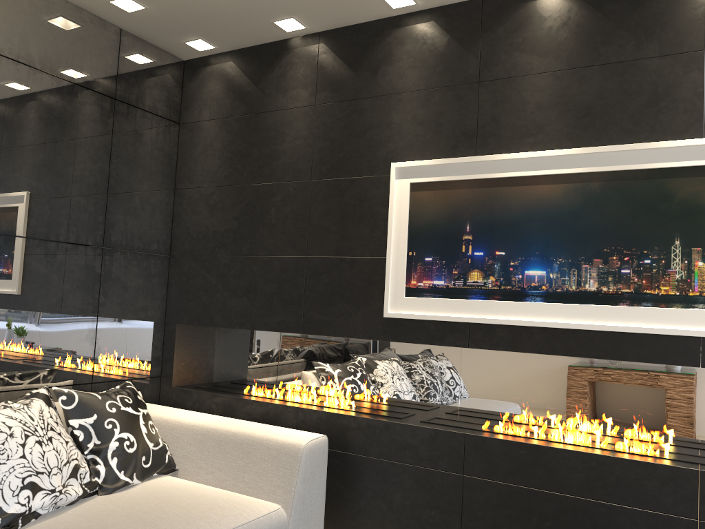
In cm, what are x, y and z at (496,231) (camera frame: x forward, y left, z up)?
(290, -68, 16)

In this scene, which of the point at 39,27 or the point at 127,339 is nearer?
the point at 39,27

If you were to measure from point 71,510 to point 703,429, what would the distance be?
2.72 m

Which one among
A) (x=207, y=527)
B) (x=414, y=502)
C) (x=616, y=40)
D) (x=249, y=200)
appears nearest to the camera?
(x=207, y=527)

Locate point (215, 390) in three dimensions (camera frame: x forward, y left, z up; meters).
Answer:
(3.82, 0.86, -0.79)

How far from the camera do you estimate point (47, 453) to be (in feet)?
7.92

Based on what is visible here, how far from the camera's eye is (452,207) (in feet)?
9.90

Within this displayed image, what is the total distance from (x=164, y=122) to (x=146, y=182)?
1.39ft

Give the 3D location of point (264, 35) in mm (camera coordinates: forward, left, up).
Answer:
(3619, 520, 1357)

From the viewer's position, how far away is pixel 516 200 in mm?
2862

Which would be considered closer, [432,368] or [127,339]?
[432,368]

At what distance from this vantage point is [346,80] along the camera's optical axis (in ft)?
11.2

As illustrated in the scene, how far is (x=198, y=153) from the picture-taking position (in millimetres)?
3921

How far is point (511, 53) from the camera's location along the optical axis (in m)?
2.95

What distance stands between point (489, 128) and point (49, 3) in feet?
7.84

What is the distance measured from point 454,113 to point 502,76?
0.95 ft

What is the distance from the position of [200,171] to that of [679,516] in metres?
3.15

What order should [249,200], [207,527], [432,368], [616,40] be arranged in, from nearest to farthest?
[207,527]
[616,40]
[432,368]
[249,200]

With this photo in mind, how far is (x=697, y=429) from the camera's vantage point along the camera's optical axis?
9.02ft

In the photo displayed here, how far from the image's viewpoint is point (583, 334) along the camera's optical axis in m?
2.67

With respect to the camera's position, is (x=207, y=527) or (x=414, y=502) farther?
(x=414, y=502)

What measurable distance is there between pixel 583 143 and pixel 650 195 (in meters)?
0.37

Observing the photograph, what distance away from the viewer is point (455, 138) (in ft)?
10.0
